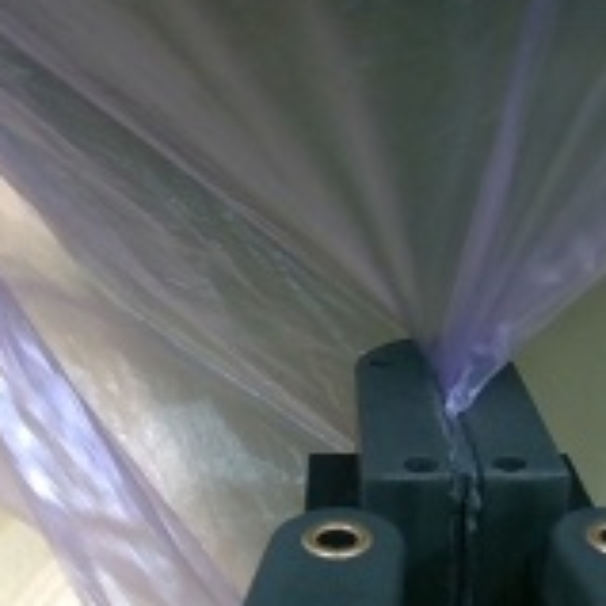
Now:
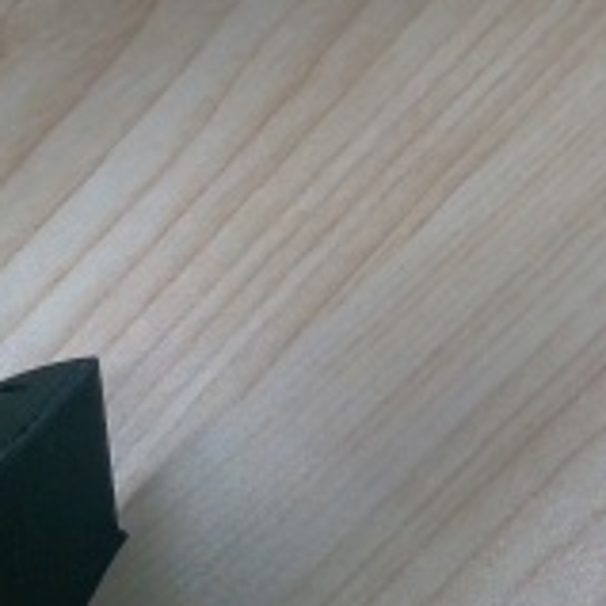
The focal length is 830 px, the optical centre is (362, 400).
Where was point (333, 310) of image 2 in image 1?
out of view
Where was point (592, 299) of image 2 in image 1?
out of view
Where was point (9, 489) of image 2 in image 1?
on the gripper
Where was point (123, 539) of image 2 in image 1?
out of view
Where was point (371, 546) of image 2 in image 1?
out of view
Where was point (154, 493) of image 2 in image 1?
out of view
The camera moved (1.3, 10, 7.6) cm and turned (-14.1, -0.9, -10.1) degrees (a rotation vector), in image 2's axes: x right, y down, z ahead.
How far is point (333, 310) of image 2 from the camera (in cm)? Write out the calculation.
Same point in image 1: out of view, so can't triangulate
Estimated depth ≈ 11.7 cm
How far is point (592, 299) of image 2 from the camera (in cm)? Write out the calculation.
Same point in image 1: out of view, so can't triangulate
Estimated depth ≈ 11.8 cm
